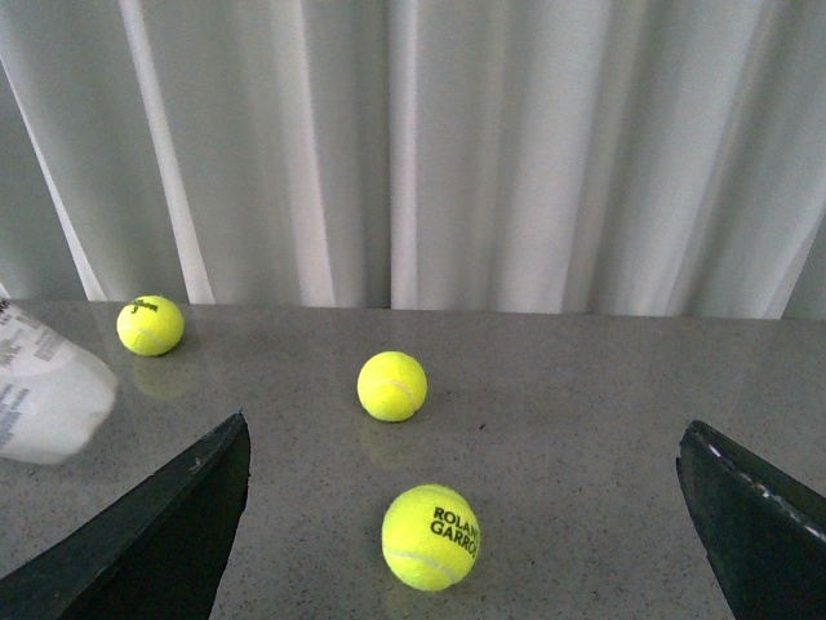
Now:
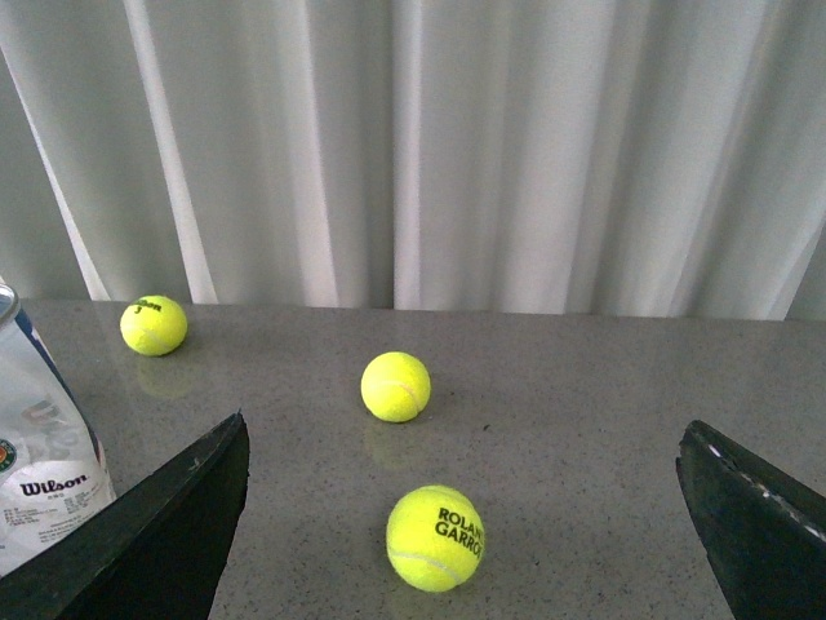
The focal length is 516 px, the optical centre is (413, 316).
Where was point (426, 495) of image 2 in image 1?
[422, 494]
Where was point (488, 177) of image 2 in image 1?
[484, 177]
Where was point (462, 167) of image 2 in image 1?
[458, 166]
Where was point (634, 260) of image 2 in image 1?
[630, 259]
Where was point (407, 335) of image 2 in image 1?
[403, 334]
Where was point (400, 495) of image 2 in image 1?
[396, 494]
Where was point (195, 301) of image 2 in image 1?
[192, 301]
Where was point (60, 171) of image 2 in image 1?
[56, 171]
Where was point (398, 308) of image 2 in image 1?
[394, 307]
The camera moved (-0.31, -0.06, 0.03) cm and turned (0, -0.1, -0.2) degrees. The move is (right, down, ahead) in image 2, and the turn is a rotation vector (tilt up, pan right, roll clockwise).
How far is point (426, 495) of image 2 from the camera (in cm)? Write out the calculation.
Match in image 1: (422, 494)
Lens distortion: small
Corrected for the turn = (422, 494) rotated by (0, 0.1, 0.2) degrees = (422, 494)
Shift in x = 422 - 426 = -4 px, too small to triangulate
Estimated depth ~ 34.8 cm
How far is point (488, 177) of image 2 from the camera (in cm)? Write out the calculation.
Match in image 1: (484, 177)
Lens distortion: small
Corrected for the turn = (484, 177) rotated by (0, 0.1, 0.2) degrees = (485, 177)
Shift in x = 485 - 488 = -3 px, too small to triangulate
Estimated depth ~ 64.4 cm
